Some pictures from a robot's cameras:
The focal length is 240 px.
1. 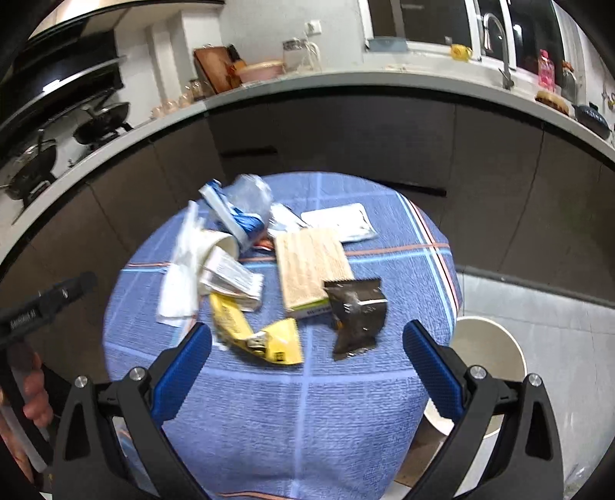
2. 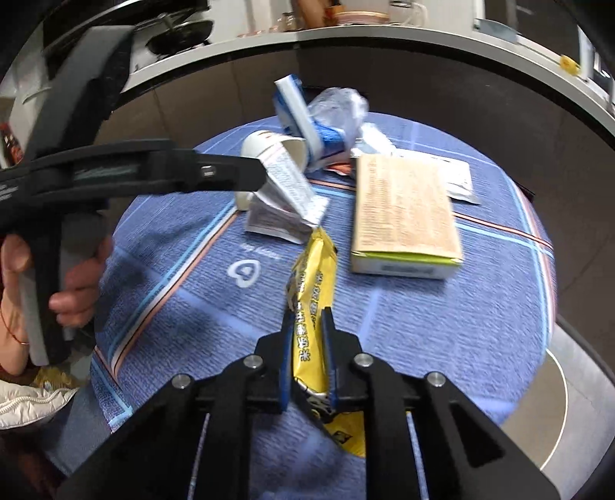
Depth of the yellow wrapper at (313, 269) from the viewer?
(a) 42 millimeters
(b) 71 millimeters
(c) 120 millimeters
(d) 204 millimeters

(c) 120 millimeters

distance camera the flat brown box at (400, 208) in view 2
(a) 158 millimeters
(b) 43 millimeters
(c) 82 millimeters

(a) 158 millimeters

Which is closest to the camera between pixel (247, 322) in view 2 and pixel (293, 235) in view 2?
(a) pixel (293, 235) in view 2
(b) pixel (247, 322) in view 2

(b) pixel (247, 322) in view 2

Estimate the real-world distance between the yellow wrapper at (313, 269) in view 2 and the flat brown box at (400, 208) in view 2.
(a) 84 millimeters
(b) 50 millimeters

(a) 84 millimeters

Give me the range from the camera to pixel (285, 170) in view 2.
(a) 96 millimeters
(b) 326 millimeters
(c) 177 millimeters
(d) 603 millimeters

(c) 177 millimeters

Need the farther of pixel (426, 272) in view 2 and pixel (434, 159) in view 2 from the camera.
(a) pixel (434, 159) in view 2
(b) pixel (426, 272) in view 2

(a) pixel (434, 159) in view 2

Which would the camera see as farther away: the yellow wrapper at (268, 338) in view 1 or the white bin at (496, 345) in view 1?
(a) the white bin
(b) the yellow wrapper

(a) the white bin

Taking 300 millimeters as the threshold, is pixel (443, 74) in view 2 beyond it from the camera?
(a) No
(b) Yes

(b) Yes

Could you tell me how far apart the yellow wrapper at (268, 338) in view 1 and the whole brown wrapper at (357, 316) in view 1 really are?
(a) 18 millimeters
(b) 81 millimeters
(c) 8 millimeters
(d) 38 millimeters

(b) 81 millimeters

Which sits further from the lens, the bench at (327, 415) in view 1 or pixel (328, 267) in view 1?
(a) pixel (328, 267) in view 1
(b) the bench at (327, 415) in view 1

(a) pixel (328, 267) in view 1

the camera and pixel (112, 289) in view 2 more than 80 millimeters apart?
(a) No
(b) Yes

(b) Yes

